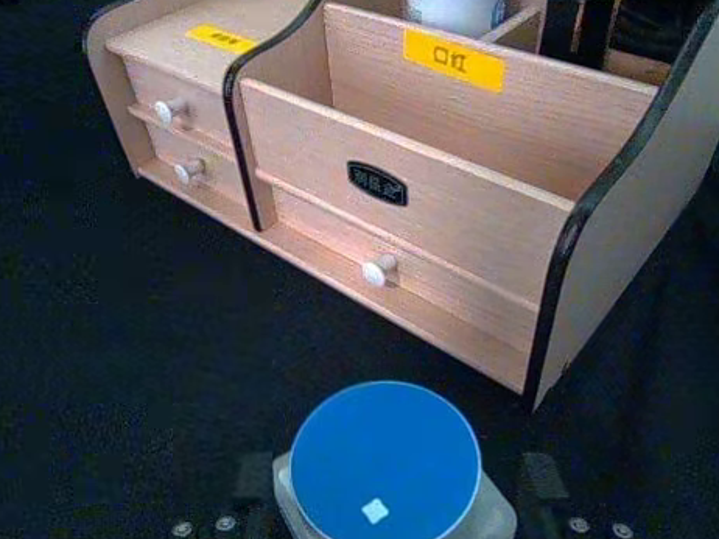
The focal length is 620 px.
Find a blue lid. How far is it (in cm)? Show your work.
Location: (383, 461)
Edge pixels: (291, 468), (480, 468)
Apparent size = 480 - 291 = 189 px
True size ~ 5.2 cm
Depth = focal length * true size / apparent size = 620 * 5.2 / 189 = 17.1 cm
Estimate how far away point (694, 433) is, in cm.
23.0
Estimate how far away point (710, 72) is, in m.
0.230
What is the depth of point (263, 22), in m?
0.329
